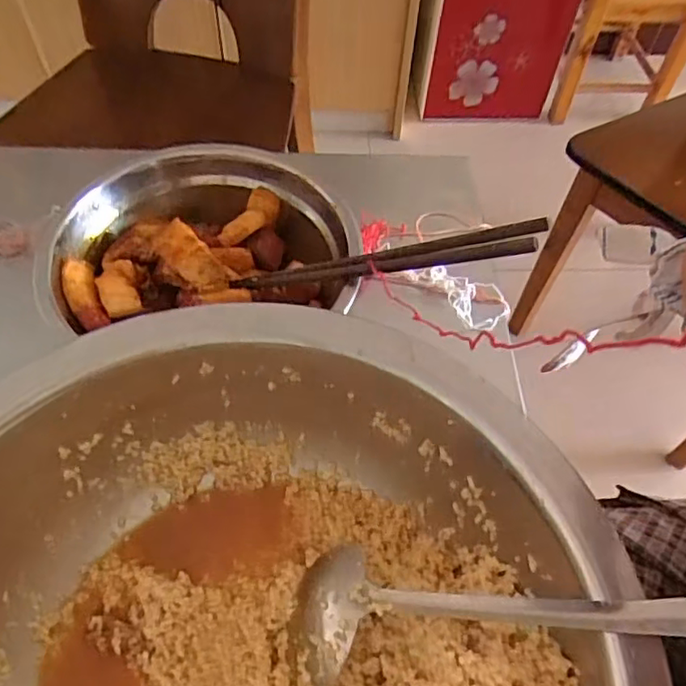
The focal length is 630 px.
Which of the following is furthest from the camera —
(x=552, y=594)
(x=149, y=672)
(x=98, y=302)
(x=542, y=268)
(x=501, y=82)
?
(x=501, y=82)

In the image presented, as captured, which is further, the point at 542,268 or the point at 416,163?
the point at 542,268

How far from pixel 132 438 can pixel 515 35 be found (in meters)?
1.324

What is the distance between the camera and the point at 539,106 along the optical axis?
150.3 centimetres

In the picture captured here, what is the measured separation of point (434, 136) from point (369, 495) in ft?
4.180

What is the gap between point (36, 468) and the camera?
0.310m

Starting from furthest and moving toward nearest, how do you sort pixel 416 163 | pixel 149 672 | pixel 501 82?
pixel 501 82 > pixel 416 163 > pixel 149 672

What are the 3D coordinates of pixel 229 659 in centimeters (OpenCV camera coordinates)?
(-5.6, 15.7, 30.9)

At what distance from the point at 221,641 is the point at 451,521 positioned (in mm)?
132

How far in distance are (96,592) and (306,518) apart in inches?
4.55

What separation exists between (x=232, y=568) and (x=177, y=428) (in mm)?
82

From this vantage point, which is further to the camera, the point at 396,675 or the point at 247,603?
the point at 247,603

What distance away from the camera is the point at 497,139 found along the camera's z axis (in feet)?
4.927

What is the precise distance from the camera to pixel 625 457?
1.069 meters

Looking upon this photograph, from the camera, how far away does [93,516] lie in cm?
33.9

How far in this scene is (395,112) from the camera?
4.902 feet

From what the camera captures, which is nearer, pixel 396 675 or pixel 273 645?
pixel 396 675

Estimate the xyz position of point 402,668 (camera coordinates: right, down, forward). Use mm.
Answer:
(26, 144, 277)

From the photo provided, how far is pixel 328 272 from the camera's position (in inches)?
15.22

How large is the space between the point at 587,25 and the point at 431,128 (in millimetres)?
386

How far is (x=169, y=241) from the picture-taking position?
0.410 m

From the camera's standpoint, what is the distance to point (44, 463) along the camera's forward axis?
312 millimetres

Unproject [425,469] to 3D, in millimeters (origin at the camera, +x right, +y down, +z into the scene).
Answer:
(44, 67, 331)
